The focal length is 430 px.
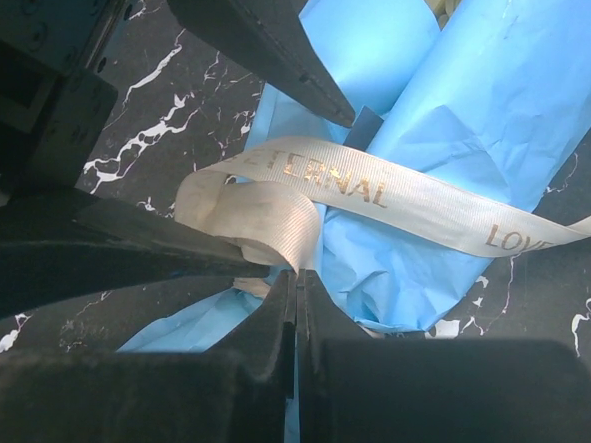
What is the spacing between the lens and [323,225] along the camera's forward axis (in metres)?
0.173

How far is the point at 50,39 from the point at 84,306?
7.89 inches

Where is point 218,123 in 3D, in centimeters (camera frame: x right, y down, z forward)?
(-5.2, -6.7, 29.7)

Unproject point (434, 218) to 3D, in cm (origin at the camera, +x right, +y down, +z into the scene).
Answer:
(5.6, -0.1, 17.4)

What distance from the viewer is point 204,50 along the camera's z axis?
32.6 centimetres

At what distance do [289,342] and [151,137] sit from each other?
25.0 centimetres

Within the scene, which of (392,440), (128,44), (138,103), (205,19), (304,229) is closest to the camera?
(392,440)

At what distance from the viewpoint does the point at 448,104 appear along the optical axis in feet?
0.553

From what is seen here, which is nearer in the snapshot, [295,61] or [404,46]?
[295,61]

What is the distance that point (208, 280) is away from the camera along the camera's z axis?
0.830 feet

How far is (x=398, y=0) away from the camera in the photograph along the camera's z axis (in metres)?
0.192

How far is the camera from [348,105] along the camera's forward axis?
0.535 ft

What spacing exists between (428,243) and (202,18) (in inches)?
4.76

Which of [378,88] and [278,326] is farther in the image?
[378,88]

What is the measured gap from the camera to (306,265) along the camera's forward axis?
0.154 m

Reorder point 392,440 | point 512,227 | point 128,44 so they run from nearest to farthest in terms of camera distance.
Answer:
point 392,440
point 512,227
point 128,44

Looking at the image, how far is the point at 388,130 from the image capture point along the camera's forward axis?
0.176 meters

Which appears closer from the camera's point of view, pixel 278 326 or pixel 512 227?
pixel 278 326

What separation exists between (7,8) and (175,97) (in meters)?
0.240

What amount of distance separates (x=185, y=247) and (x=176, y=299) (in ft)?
0.417

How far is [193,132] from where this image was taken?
0.974ft

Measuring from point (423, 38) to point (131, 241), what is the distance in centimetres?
15.1

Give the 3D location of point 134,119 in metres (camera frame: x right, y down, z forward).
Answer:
(-0.114, -0.072, 0.309)
